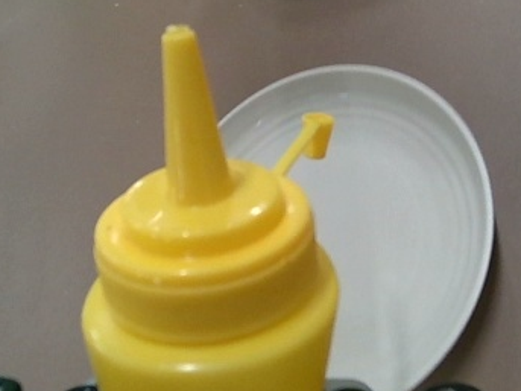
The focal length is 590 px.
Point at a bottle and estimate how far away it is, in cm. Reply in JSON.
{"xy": [208, 323], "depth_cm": 8.8}
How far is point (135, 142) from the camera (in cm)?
45.1
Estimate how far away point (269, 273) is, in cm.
9.0
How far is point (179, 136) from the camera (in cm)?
9.6
